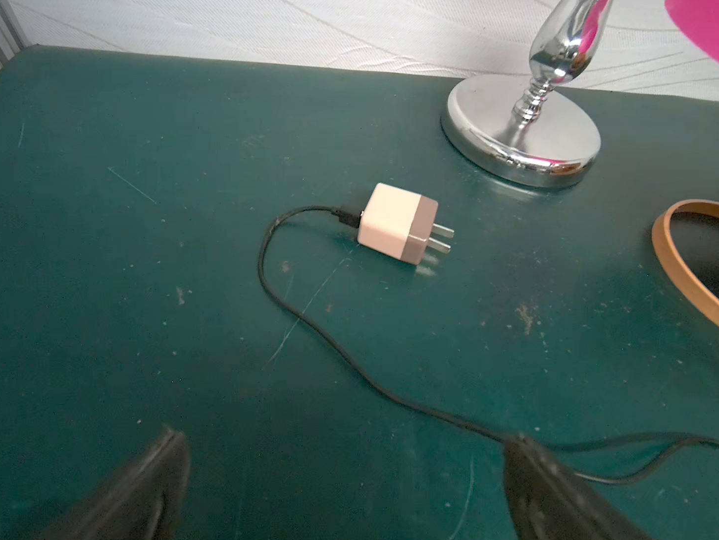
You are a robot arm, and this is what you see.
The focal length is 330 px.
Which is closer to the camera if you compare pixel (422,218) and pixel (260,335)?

Pixel (260,335).

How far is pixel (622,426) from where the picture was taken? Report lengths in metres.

0.183 m.

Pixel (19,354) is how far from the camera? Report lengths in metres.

0.156 m.

